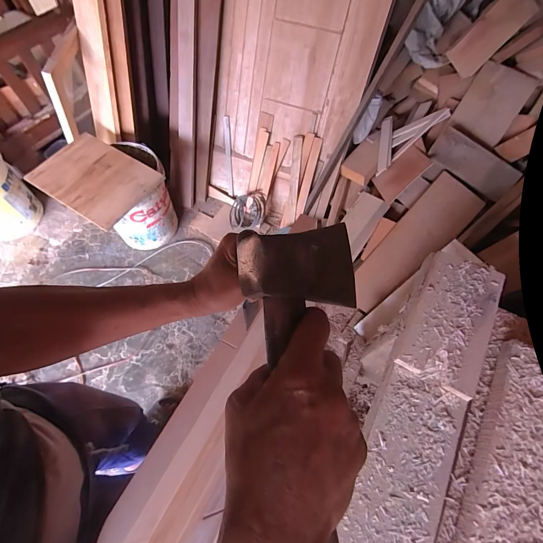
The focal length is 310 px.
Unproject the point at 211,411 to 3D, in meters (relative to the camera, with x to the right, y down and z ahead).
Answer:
(-0.092, 0.215, 0.483)

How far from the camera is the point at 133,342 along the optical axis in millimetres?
1266

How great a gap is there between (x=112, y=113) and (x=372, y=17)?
1.047 m

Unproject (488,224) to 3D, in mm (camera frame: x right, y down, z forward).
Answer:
(750, -163, 1087)

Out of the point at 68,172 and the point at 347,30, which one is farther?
the point at 68,172

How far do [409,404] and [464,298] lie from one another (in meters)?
0.247

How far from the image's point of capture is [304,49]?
1.136 meters

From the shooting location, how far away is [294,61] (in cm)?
116.8

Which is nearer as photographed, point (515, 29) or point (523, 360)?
point (523, 360)

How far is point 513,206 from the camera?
1.056 m

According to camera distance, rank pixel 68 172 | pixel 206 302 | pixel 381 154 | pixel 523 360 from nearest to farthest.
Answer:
pixel 206 302 → pixel 523 360 → pixel 68 172 → pixel 381 154

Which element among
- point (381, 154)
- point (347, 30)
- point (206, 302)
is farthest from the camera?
point (381, 154)

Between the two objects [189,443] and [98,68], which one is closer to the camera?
[189,443]

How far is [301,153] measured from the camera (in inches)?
52.77

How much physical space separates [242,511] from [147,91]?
1.599 meters

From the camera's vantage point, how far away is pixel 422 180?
1.208 metres

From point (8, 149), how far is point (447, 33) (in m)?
1.889

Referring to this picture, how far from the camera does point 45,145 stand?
1.477 m

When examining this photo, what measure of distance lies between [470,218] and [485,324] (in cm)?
67.2

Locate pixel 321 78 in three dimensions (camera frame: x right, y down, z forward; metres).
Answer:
(0.185, -0.717, 1.169)

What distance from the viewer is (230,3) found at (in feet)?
3.700

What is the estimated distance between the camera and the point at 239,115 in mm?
1358

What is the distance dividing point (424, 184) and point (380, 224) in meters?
0.221
